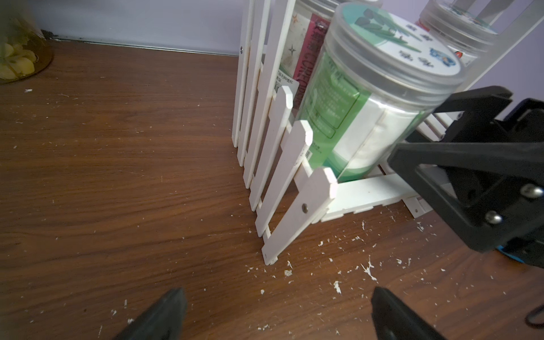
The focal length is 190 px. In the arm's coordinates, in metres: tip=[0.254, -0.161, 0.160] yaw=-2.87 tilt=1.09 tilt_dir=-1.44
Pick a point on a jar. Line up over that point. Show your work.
Jar: pixel (386, 73)
Going straight down, the gripper lands at: (238, 311)
Offset right in the image: about 0.043 m
Offset up in the image: about 0.089 m
Image right, in the arm's axes = (cos(yaw), sin(yaw)) = (cos(-2.87), sin(-2.87)) = (-0.963, -0.268)
Image up, in the arm's axes = (-sin(yaw), cos(yaw)) = (0.268, -0.963)
Move = offset right * image right + offset up * image up = 0.043 * (-0.963, -0.268) + 0.089 * (0.268, -0.963) = (-0.018, -0.097) m
New position = tip + move = (0.254, -0.161) + (-0.018, -0.097) = (0.236, -0.258) m
Length of the move = sqrt((-0.018)^2 + (-0.097)^2) = 0.099 m
Already lined up (within 0.02 m)? 0.099 >= 0.02, so no
